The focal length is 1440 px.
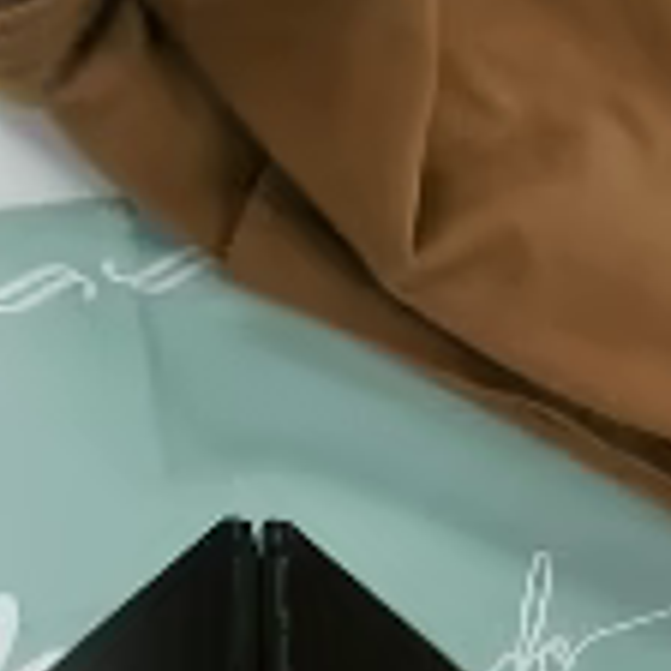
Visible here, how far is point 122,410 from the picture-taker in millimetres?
326

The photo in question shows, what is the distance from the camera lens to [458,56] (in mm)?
358

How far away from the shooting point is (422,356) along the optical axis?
361mm

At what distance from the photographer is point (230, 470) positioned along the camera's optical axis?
1.109ft

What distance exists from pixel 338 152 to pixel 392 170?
0.50 inches

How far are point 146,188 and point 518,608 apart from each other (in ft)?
0.48

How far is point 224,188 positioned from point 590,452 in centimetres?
12.5

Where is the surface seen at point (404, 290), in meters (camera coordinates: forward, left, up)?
(0.346, -0.016, 0.011)

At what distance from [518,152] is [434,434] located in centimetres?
7.4

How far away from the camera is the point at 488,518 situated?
0.37 metres

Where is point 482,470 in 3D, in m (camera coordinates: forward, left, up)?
(0.372, -0.038, -0.035)

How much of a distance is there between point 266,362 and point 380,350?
0.03 metres

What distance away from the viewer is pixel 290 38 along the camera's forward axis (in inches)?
12.28

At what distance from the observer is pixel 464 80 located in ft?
1.17

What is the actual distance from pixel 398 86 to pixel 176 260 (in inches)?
2.57

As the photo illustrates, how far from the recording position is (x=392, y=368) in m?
0.36

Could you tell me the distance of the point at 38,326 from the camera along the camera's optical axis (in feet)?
1.04

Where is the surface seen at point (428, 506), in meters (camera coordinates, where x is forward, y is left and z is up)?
(0.364, -0.023, -0.043)
